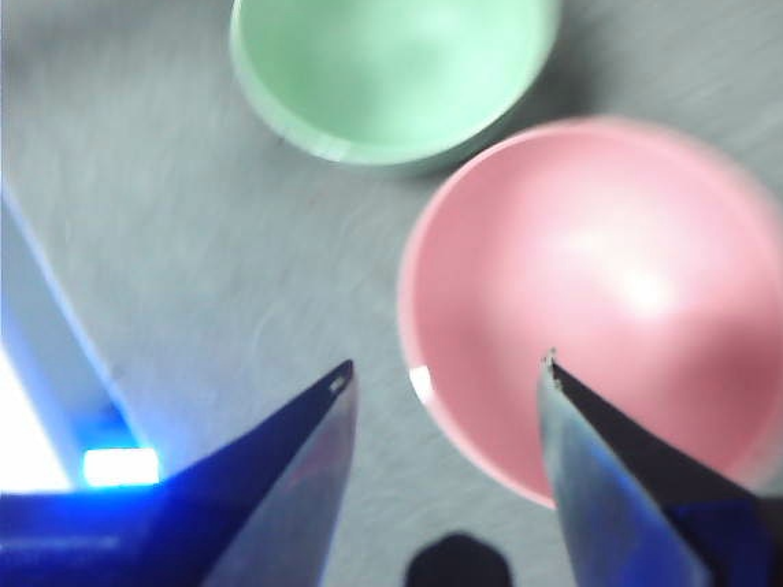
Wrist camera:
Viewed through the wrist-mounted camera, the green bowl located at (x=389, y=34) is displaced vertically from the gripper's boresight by 6.3 centimeters up.
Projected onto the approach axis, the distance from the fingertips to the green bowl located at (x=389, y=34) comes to 24.9 centimeters.
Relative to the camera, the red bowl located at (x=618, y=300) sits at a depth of 30.0 centimeters.
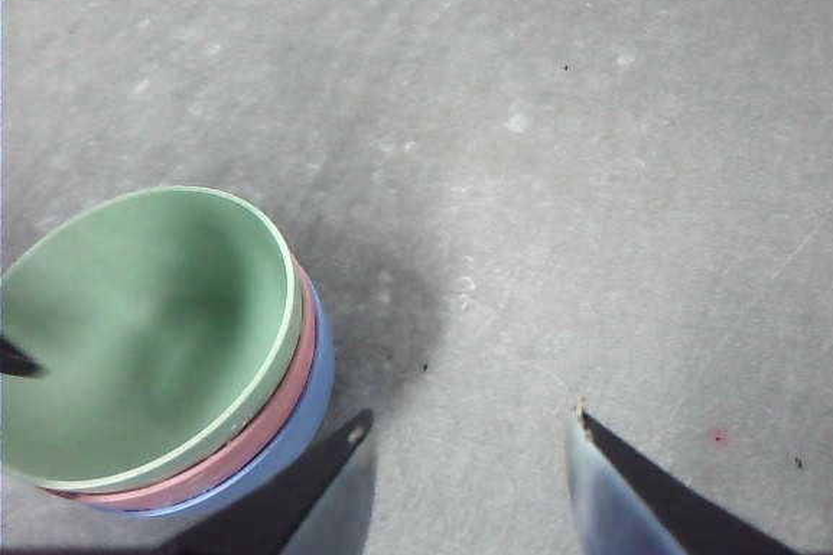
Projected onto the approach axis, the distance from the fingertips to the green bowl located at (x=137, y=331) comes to 22.2 centimeters.
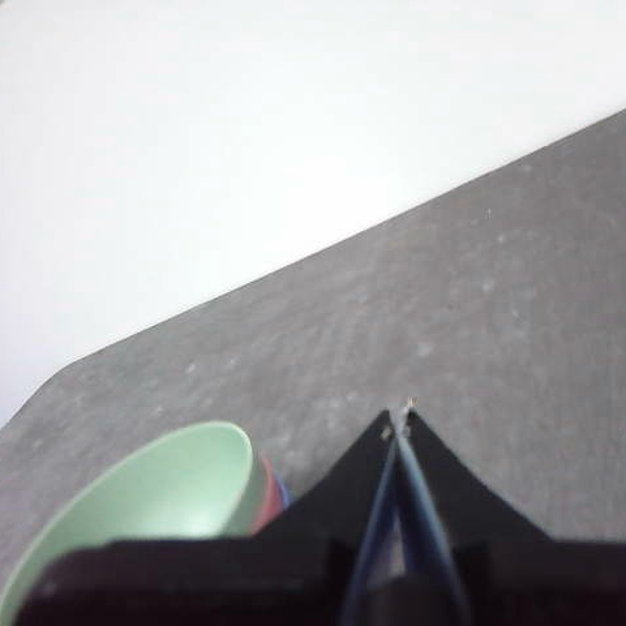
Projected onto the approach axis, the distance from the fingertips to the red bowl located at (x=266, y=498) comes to 14.1 centimeters.
